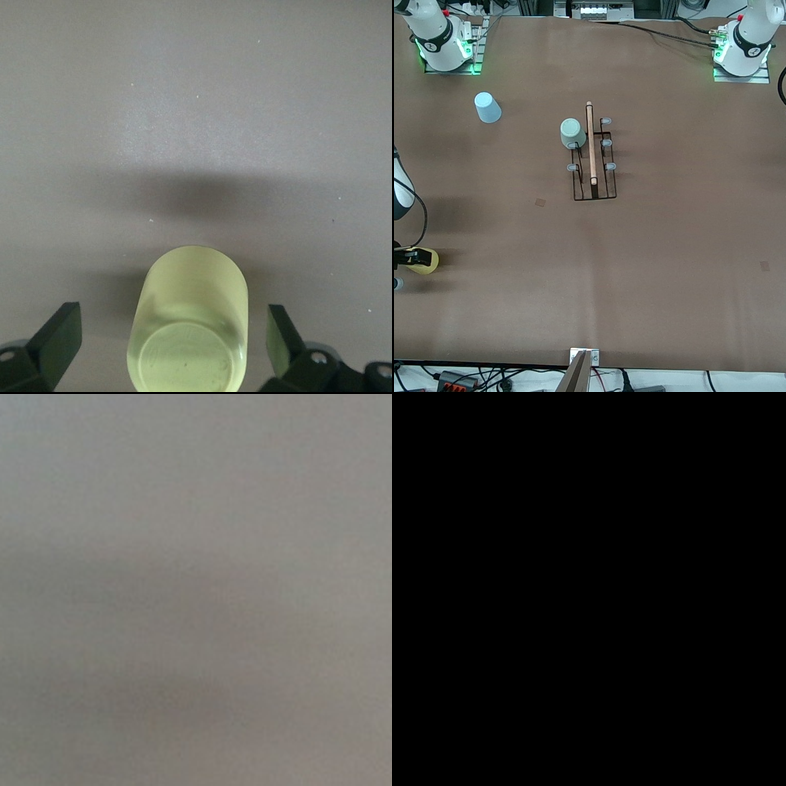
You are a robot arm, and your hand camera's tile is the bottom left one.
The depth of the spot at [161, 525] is 569 millimeters.
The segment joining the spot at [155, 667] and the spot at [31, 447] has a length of 176 millimeters.
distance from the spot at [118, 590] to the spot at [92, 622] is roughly 32 millimeters
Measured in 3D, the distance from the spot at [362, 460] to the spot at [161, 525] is 148 millimeters.
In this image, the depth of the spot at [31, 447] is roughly 583 millimeters.
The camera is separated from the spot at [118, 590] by 586 millimeters.
